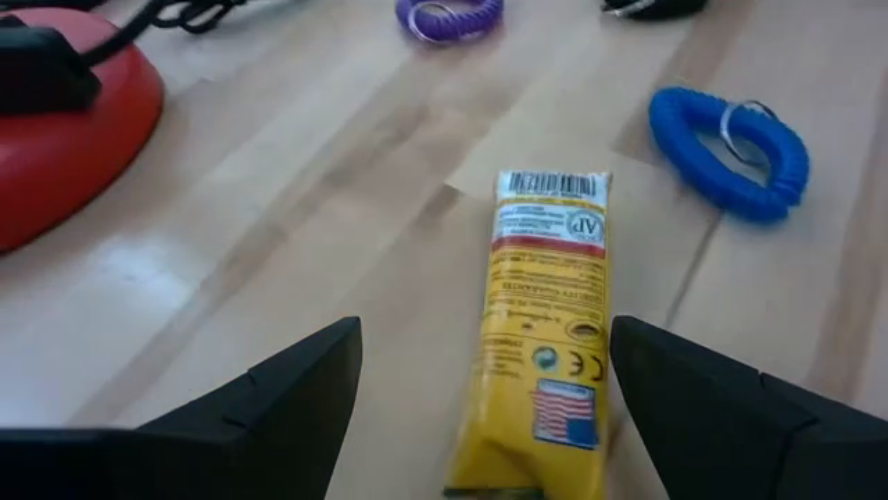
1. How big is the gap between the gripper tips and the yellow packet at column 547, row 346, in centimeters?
1.4
